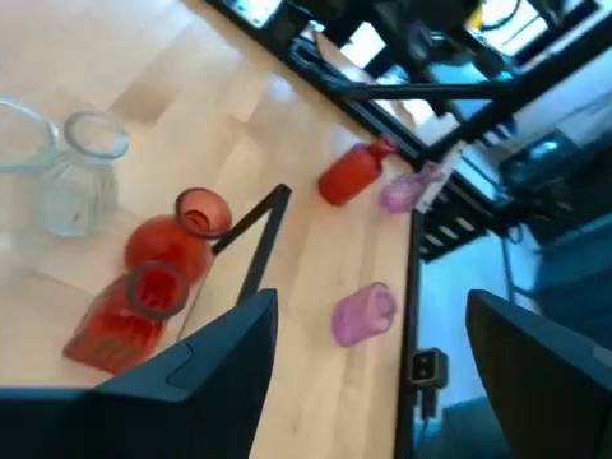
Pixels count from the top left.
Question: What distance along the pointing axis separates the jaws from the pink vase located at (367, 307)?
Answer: 327 mm

